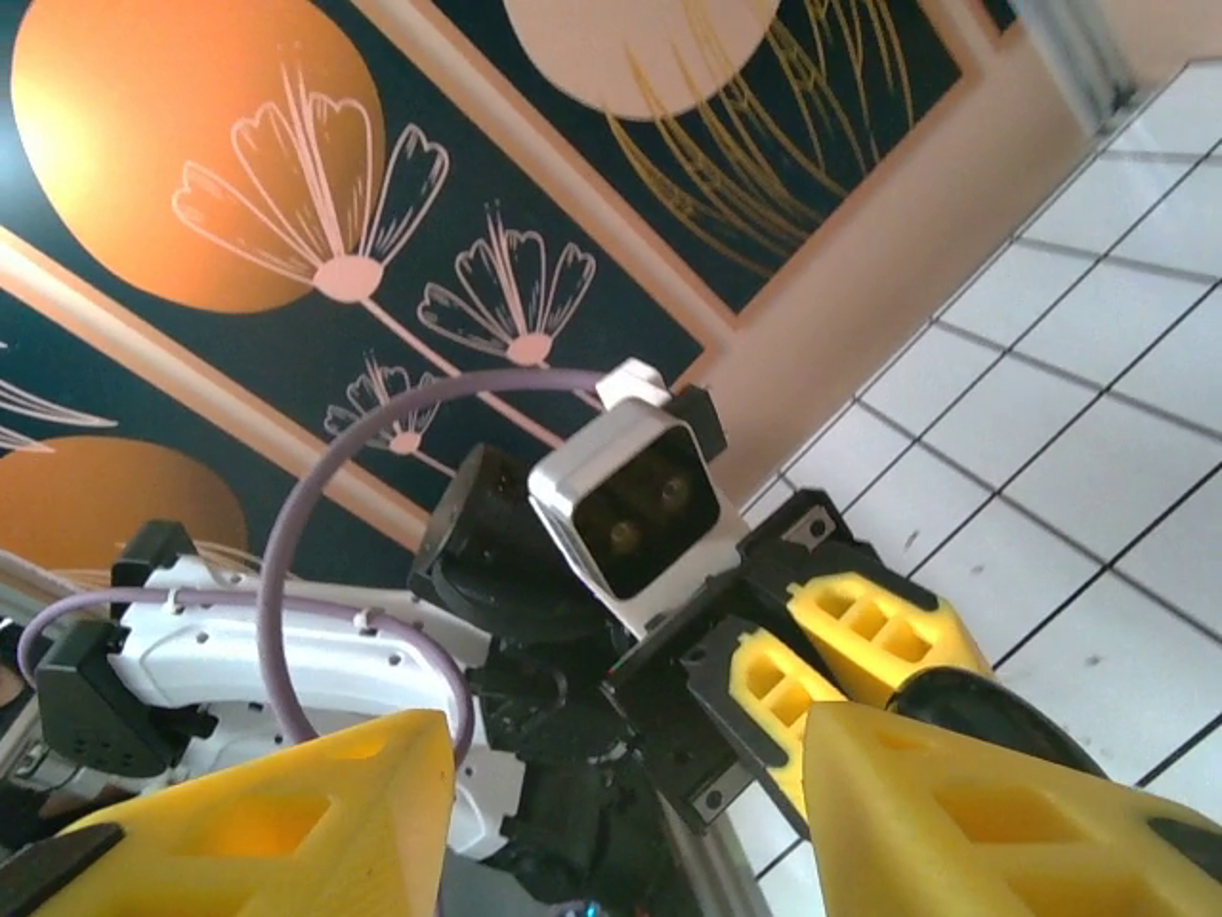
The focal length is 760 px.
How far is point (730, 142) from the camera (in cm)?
68.1
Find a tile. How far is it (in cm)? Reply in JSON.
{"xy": [1121, 463], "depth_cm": 48.2}
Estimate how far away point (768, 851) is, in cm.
50.4
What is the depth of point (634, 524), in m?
0.20
